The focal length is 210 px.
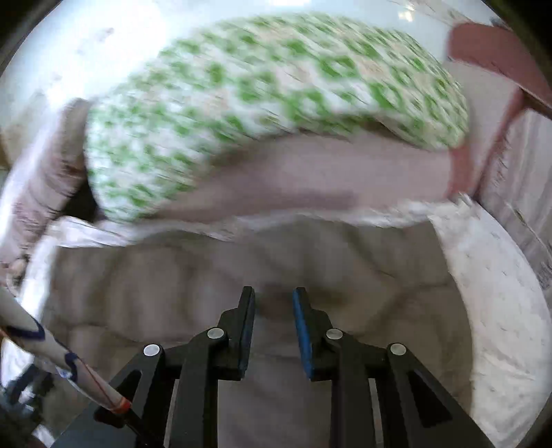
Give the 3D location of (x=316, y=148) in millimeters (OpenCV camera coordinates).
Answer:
(65, -133, 293)

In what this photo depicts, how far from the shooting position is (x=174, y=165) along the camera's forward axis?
0.825 feet

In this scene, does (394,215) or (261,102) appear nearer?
(261,102)

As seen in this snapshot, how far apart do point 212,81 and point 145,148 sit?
0.439 ft

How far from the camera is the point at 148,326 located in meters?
0.12

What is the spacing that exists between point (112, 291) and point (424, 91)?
42.5 cm

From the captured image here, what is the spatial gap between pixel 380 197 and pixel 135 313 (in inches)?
14.96

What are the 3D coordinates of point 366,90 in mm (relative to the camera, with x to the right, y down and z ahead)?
(100, -158, 170)

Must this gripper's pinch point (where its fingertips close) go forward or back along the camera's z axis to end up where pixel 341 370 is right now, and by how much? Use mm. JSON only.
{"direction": "back", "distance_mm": 72}

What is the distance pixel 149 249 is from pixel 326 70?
0.845 ft

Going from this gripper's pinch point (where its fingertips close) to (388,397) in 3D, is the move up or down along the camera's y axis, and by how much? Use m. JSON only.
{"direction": "down", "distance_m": 0.018}

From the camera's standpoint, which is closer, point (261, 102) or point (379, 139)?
point (261, 102)

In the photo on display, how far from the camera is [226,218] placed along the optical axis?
0.34 meters

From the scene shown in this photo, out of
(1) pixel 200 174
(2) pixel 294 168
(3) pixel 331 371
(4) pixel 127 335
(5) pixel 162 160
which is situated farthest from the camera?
(2) pixel 294 168

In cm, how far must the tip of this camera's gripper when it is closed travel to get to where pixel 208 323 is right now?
4.9

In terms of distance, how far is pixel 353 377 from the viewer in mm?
53

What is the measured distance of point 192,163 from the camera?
0.25 metres

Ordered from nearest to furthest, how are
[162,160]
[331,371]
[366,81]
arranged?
[331,371] < [366,81] < [162,160]

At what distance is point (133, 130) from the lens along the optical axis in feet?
0.77

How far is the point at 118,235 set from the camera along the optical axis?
34.2 centimetres

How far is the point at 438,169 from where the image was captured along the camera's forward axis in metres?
0.29

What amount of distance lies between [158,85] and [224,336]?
318 mm

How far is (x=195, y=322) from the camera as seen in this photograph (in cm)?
12.9

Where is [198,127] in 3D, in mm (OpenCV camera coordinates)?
(-88, -130, 216)

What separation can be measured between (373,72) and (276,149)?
0.18 m

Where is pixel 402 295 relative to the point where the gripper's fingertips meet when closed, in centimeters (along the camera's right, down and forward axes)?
(9.8, 0.8, 0.8)

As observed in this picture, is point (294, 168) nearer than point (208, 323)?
No
